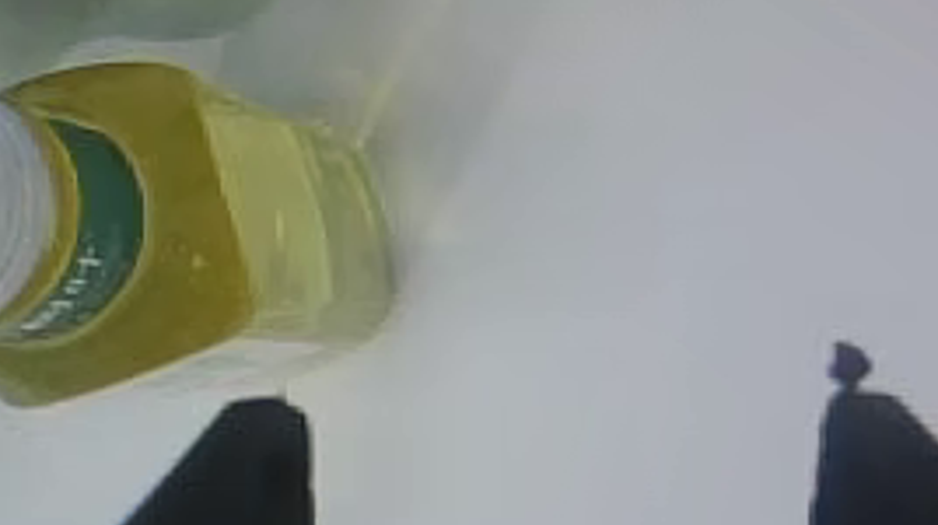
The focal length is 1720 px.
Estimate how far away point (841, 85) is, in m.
0.44
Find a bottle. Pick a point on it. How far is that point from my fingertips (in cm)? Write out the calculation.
Where the fingertips would meet: at (561, 522), depth: about 12.0 cm
Bottle: at (92, 229), depth: about 28.8 cm
Forward = object depth - fingertip depth = 28.8 - 12.0 = 16.8 cm
Right of the fingertips: about -7.5 cm
Down from the fingertips: about -0.5 cm
Distance = sqrt(forward^2 + right^2 + down^2) = sqrt(16.8^2 + (-7.5)^2 + (-0.5)^2) = 18.4 cm
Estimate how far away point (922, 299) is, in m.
0.43
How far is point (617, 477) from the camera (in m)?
0.43
